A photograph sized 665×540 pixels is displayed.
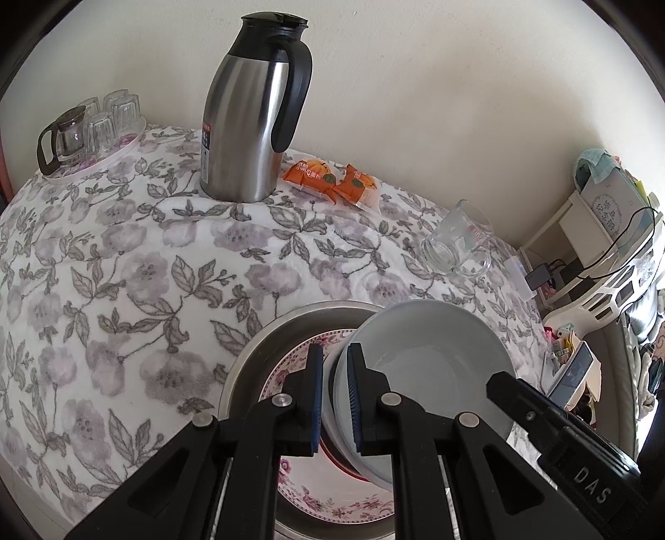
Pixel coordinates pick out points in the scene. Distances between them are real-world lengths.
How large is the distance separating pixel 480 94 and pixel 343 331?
53.8 centimetres

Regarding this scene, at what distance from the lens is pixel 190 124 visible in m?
0.42

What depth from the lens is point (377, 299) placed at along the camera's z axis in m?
0.34

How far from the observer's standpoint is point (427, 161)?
0.50m

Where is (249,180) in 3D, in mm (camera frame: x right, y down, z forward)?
(-115, -147, 323)

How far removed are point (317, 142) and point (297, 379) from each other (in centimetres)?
52.4

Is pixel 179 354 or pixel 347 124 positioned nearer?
pixel 179 354

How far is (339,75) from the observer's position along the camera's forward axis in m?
0.36

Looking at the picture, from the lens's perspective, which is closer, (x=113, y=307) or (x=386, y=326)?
(x=386, y=326)

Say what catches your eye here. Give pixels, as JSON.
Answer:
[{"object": "glass teapot", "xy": [67, 135]}, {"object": "handle", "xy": [488, 262]}]

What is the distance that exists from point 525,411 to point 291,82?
1.021 feet

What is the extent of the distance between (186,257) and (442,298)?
37.2 centimetres

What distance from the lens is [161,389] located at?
192 mm

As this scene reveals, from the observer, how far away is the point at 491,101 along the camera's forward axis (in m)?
0.35

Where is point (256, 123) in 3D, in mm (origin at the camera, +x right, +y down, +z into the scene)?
(-90, -196, 253)

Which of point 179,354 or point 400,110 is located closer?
point 179,354

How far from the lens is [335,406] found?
11.8 cm

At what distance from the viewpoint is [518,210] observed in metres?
0.56
